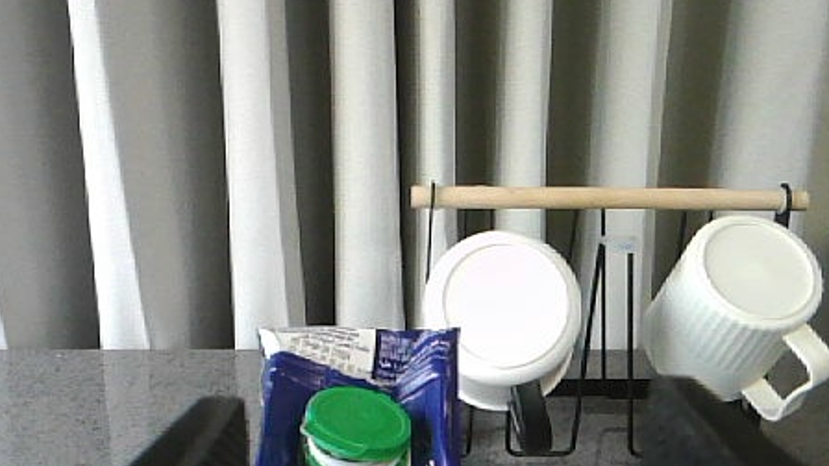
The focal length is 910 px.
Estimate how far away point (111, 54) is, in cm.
65.0
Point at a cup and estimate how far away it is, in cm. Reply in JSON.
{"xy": [735, 304], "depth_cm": 49.1}
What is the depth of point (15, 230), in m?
0.705
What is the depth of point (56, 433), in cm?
60.3
